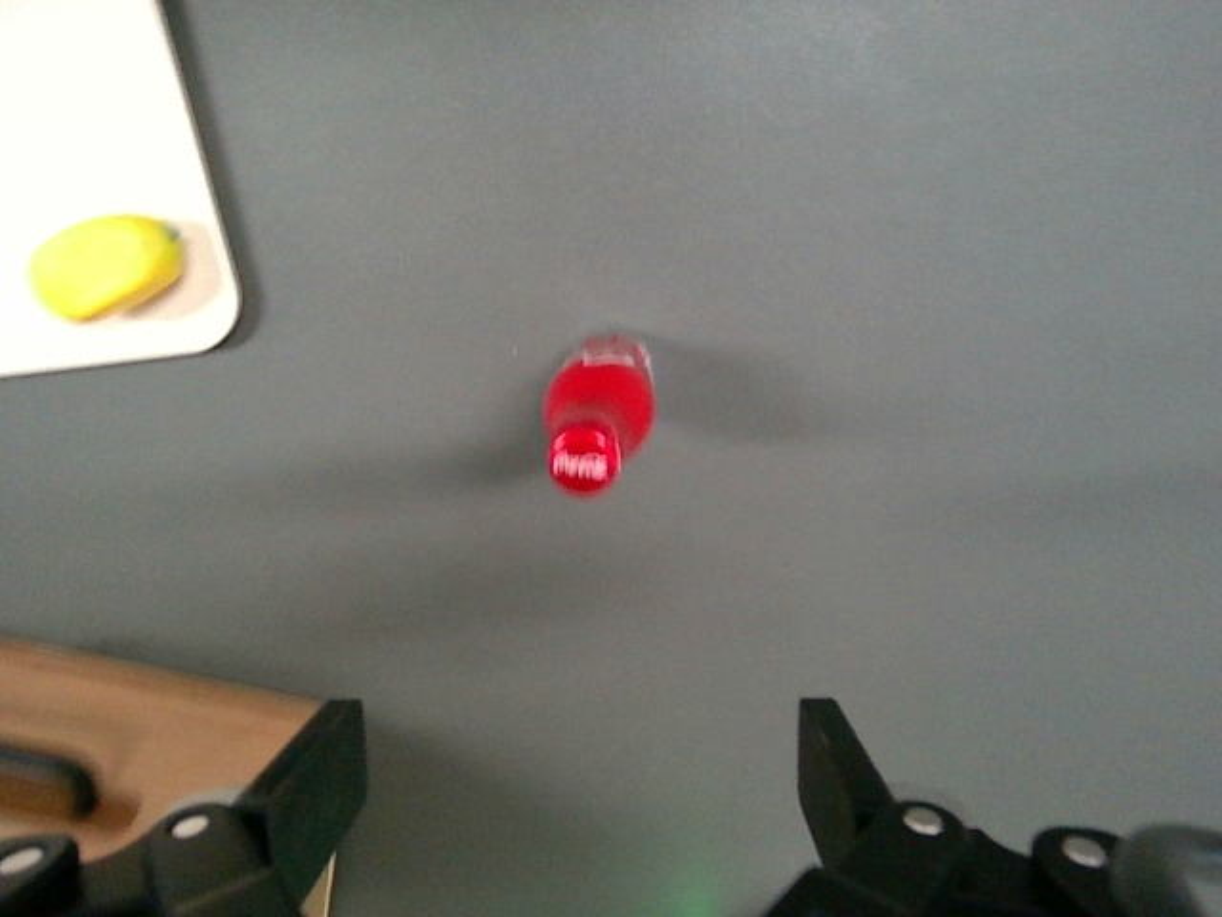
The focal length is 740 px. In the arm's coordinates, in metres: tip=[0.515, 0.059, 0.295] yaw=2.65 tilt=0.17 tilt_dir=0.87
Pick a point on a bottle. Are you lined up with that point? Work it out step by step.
Bottle: pixel (596, 415)
Going straight down, the gripper lands at: (621, 404)
Error right in the picture ≈ -0.004 m
Error up in the picture ≈ 0.029 m
Picture right, in the arm's axes = (cos(yaw), sin(yaw)) = (cos(2.65), sin(2.65)) = (-0.882, 0.472)
Picture up, in the arm's axes = (-sin(yaw), cos(yaw)) = (-0.472, -0.882)
Move = error right * picture right + error up * picture up = -0.004 * (-0.882, 0.472) + 0.029 * (-0.472, -0.882) = (-0.010, -0.027) m
New position = tip + move = (0.515, 0.059) + (-0.010, -0.027) = (0.505, 0.032) m
Length of the move = sqrt((-0.010)^2 + (-0.027)^2) = 0.029 m
Lined up (within 0.02 m)? 0.029 >= 0.02, so no
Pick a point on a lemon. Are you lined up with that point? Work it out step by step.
Lemon: pixel (105, 268)
Going straight down, the gripper lands at: (621, 404)
Error right in the picture ≈ -0.275 m
Error up in the picture ≈ 0.088 m
Picture right, in the arm's axes = (cos(yaw), sin(yaw)) = (cos(2.65), sin(2.65)) = (-0.882, 0.472)
Picture up, in the arm's axes = (-sin(yaw), cos(yaw)) = (-0.472, -0.882)
Move = error right * picture right + error up * picture up = -0.275 * (-0.882, 0.472) + 0.088 * (-0.472, -0.882) = (0.201, -0.207) m
New position = tip + move = (0.515, 0.059) + (0.201, -0.207) = (0.716, -0.148) m
Length of the move = sqrt(0.201^2 + (-0.207)^2) = 0.289 m
Lined up (within 0.02 m)? 0.289 >= 0.02, so no
